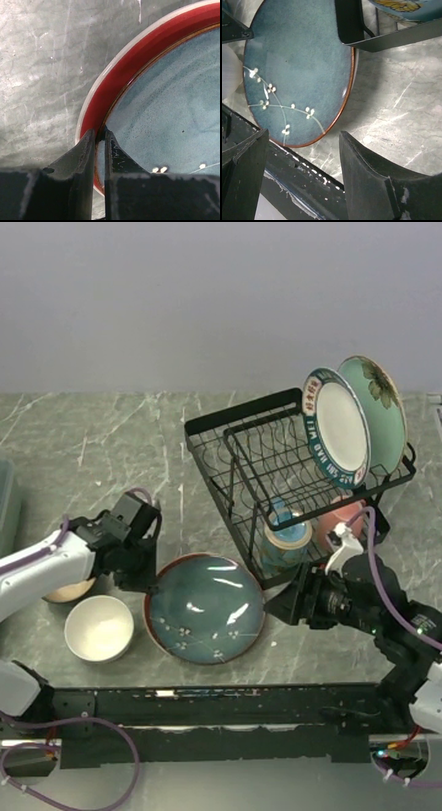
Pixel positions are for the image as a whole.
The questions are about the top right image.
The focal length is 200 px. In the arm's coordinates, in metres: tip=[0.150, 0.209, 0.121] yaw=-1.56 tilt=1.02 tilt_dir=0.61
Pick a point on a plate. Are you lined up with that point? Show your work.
Plate: at (296, 68)
Spot straight below the gripper: (371, 119)
Error right in the picture: about -0.101 m
Error up in the picture: about 0.063 m
Picture right, in the arm's axes = (cos(yaw), sin(yaw)) = (cos(-1.56), sin(-1.56)) = (0.011, -1.000)
Picture up, in the arm's axes = (-sin(yaw), cos(yaw)) = (1.000, 0.011)
Move = error right * picture right + error up * picture up = -0.101 * (0.011, -1.000) + 0.063 * (1.000, 0.011) = (0.062, 0.102) m
New position = tip + move = (0.150, 0.209) + (0.062, 0.102) = (0.212, 0.311) m
Length of the move = sqrt(0.062^2 + 0.102^2) = 0.119 m
Lined up (within 0.02 m)? 0.119 >= 0.02, so no
